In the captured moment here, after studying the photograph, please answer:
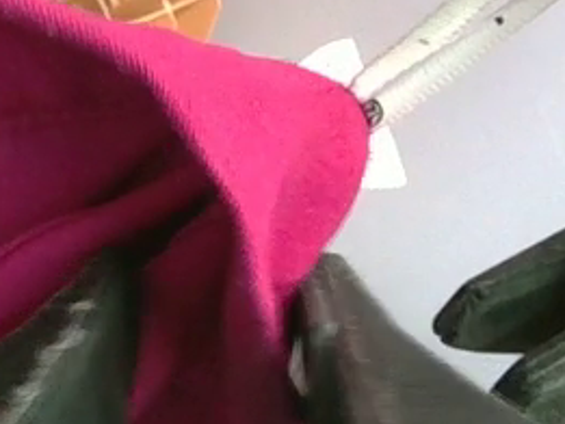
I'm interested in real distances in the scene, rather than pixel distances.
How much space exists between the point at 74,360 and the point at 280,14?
27.31 inches

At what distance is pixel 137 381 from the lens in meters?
0.136

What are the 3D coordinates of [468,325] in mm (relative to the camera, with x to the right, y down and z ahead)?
(32, 20, 166)

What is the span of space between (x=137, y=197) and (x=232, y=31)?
681mm

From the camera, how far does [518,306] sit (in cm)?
16.6

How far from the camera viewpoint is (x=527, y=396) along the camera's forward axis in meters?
0.152

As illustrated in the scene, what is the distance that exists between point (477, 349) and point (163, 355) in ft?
0.203

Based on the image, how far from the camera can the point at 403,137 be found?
2.505 feet

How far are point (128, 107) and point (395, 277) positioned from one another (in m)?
0.685

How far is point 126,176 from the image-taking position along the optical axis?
0.133 metres

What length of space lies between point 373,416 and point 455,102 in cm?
67.5

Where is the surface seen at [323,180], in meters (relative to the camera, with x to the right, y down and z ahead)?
(0.006, -0.004, 0.127)

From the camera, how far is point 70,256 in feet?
0.429

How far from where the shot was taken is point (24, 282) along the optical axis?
5.19 inches

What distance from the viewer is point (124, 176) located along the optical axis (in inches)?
5.22

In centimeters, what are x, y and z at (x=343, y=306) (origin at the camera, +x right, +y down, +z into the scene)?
(0.7, 1.1, 11.7)

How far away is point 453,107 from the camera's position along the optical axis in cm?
74.1
